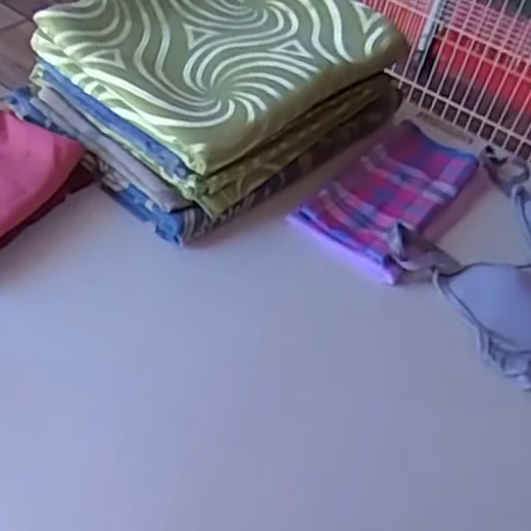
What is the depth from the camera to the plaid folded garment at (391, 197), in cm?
80.2
